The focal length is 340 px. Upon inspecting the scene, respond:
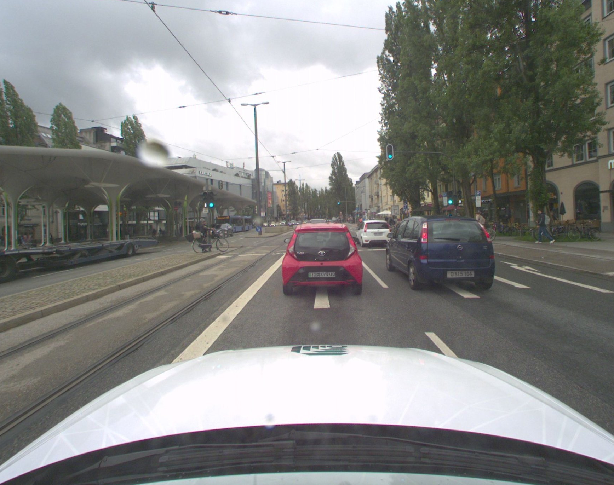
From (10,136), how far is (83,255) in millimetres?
55350

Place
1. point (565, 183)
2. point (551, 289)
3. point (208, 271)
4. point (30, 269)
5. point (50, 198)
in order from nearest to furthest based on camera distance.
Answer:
1. point (551, 289)
2. point (208, 271)
3. point (30, 269)
4. point (565, 183)
5. point (50, 198)

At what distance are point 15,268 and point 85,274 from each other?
2305mm

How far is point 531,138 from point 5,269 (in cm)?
2292

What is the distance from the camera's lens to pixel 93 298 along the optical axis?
732 cm

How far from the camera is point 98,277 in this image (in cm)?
943

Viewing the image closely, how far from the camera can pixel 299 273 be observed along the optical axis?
6.56 m

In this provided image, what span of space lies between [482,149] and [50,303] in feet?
68.4

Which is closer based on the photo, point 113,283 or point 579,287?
point 579,287

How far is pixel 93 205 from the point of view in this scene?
61131mm

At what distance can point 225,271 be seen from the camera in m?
10.4

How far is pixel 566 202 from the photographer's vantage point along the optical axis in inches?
1099

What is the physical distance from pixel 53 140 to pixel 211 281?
71478mm

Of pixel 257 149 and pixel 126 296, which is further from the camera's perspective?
pixel 257 149

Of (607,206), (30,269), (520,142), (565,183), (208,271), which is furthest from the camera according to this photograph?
(565,183)

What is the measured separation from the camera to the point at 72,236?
63.7 metres

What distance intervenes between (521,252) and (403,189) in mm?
32809

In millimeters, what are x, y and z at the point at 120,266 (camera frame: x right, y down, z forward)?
(-7027, 840, 13197)

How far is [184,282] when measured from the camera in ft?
28.9

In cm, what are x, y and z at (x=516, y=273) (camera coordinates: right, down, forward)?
(562, 81, 915)

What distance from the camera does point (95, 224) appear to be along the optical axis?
7488 centimetres

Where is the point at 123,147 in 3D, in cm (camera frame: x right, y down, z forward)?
(-4171, -2146, 7764)

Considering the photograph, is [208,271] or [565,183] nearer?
[208,271]
